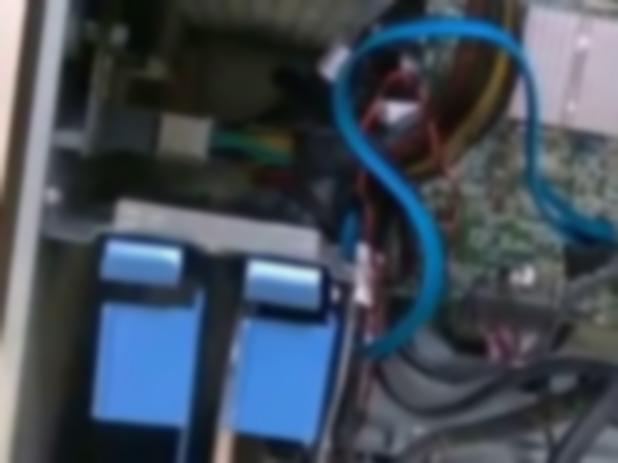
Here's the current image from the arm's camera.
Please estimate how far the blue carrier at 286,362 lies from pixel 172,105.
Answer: Roughly 0.104m.
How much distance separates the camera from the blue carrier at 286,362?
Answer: I'd estimate 0.207m.
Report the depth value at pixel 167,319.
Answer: About 0.204m.
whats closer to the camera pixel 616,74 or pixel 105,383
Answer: Pixel 105,383 is closer.
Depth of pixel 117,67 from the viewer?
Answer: 0.220m.
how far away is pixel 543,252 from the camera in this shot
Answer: It's 0.350m away.
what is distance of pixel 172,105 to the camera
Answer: Looks like 0.280m.
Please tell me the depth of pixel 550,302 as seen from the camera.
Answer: Its depth is about 0.352m.
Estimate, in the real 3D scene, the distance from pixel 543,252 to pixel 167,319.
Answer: It comes to 0.188m.
